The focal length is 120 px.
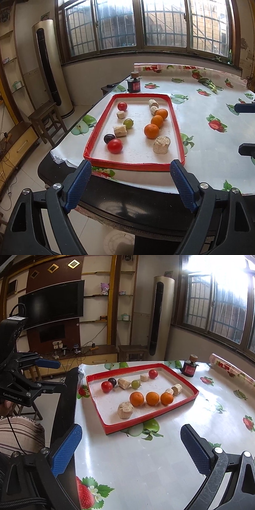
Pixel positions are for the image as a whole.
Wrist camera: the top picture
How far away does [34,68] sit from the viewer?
137.7 cm

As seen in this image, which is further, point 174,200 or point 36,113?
point 36,113

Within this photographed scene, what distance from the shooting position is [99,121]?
0.322m

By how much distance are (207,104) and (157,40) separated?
4.663 feet

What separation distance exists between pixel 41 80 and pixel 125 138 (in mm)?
2082

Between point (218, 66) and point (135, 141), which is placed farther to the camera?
point (218, 66)

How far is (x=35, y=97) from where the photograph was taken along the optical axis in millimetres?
1525

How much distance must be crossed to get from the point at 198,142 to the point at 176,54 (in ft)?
4.441

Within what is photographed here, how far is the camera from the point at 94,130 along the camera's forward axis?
0.968 feet

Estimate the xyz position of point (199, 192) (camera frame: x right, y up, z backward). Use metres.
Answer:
(0.048, -0.044, -0.063)

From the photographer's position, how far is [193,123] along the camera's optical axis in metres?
0.326

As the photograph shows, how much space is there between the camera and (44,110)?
124.7 centimetres

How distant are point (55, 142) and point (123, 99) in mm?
1427

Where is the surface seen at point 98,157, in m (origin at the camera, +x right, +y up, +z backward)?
(-0.067, -0.068, -0.261)

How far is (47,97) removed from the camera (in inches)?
68.69

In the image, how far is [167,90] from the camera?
0.529m

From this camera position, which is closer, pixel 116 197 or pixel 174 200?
pixel 174 200
